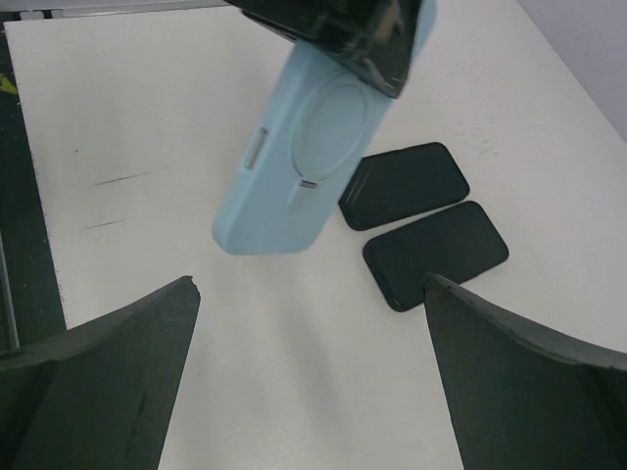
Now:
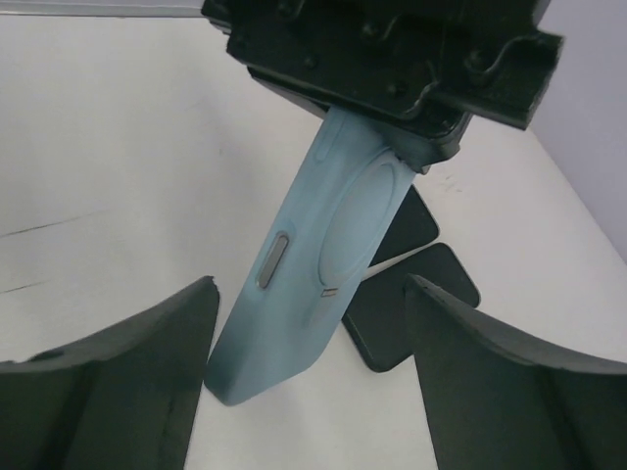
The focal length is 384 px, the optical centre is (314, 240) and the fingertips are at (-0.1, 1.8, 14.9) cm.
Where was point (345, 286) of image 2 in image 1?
[325, 184]
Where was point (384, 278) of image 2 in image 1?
[409, 231]
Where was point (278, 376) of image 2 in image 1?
[270, 248]
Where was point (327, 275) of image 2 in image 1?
[304, 168]
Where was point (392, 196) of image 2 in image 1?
[366, 113]
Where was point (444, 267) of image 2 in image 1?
[471, 224]
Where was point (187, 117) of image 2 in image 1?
[239, 88]
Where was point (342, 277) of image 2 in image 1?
[321, 175]
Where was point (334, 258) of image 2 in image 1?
[310, 154]
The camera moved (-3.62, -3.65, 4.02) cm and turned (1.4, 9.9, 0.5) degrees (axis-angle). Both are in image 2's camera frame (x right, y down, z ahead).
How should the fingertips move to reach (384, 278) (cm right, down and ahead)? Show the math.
Match in image 1: (409, 231)
Lens distortion: small
Corrected for the turn = (409, 231) rotated by (-1.4, -9.9, -0.5) degrees = (341, 240)
Shift in x = 341 - 384 = -43 px
Pixels from centre = 341 - 314 = 27 px
Depth = (focal length × move right - pixels from centre × move ahead) / shift = (384 × (-3.62) - 27 × 4.02) / (-43) = (-1390.08 - 108.54) / (-43) = -1498.62 / (-43) = 34.9 cm
Right of the camera = (x - centre x) × depth / focal length = (384 - 314) × 34.9 / 384 = 6.4 cm
Down from the camera = (y - centre y) × depth / focal length = (278 - 240) × 34.9 / 384 = 3.5 cm
Offset = (right, down, depth) - fingertips = (6.4, 3.5, 34.9) - (-0.1, 1.8, 14.9) = (6.5, 1.7, 20.0) cm
Between the fingers? no
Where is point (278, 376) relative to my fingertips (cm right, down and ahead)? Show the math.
Match in image 1: (270, 248)
Lens distortion: small
Corrected for the turn = (270, 248) rotated by (-1.4, -9.9, -0.5) degrees = (201, 259)
Shift in y = 259 - 376 = -117 px
Pixels from centre = 259 - 240 = 19 px
Depth = (focal length × move down - pixels from centre × move ahead) / shift = (384 × (-3.65) - 19 × 4.02) / (-117) = (-1401.6 - 76.38) / (-117) = -1477.98 / (-117) = 12.6 cm
Right of the camera = (x - centre x) × depth / focal length = (278 - 314) × 12.6 / 384 = -1.2 cm
Down from the camera = (y - centre y) × depth / focal length = (376 - 240) × 12.6 / 384 = 4.5 cm
Offset = (right, down, depth) - fingertips = (-1.2, 4.5, 12.6) - (-0.1, 1.8, 14.9) = (-1.1, 2.7, -2.3) cm
Between the fingers? maybe
